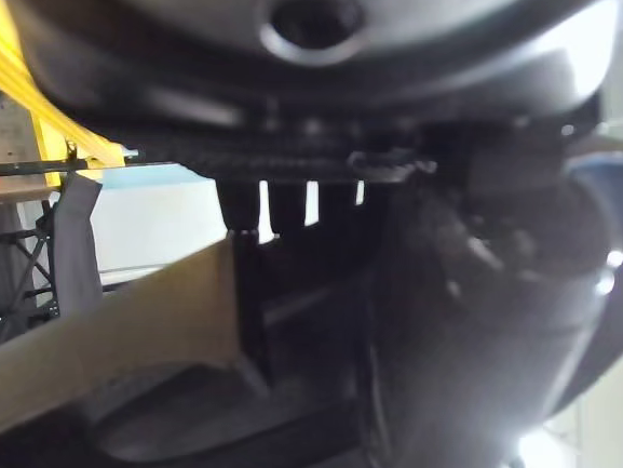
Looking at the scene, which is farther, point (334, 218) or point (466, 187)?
point (334, 218)

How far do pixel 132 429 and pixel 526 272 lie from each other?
123 millimetres

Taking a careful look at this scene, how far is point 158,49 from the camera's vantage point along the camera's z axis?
0.047 meters

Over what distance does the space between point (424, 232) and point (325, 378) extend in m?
0.077

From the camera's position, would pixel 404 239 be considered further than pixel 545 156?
Yes

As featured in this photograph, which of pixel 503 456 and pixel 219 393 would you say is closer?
pixel 503 456

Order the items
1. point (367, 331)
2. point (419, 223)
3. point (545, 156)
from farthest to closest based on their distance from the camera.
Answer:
1. point (367, 331)
2. point (419, 223)
3. point (545, 156)

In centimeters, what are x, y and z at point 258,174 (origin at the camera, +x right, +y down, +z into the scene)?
(-1.3, -1.4, 7.7)

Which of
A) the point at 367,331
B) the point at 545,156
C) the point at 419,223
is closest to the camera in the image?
the point at 545,156

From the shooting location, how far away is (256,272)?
0.342 feet

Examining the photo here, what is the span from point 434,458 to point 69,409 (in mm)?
102

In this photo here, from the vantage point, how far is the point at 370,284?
9.2 centimetres

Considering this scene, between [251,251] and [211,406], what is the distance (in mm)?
54

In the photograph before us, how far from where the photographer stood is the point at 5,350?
0.102m

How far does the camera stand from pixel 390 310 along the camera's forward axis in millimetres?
81

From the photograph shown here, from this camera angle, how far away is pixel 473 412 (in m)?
0.062

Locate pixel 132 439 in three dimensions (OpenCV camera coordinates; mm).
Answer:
(-61, 70, 108)

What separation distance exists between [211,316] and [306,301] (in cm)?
3.0

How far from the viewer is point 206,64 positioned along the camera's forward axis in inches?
1.91

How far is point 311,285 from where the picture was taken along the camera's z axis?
10.4 cm

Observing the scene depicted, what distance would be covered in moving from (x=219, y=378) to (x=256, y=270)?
0.035m

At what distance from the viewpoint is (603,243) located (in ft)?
0.128

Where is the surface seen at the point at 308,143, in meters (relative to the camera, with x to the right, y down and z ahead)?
(-0.001, -0.014, 0.052)
